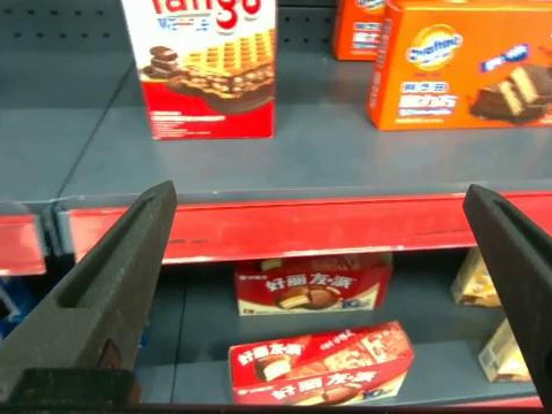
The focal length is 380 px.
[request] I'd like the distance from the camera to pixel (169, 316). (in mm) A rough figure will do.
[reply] 653 millimeters
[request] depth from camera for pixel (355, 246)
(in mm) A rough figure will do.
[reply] 271 millimeters
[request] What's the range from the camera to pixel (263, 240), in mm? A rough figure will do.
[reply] 263 millimeters
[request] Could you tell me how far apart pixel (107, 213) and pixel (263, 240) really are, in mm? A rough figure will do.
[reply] 104 millimeters
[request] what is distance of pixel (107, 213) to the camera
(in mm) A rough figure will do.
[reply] 248 millimeters
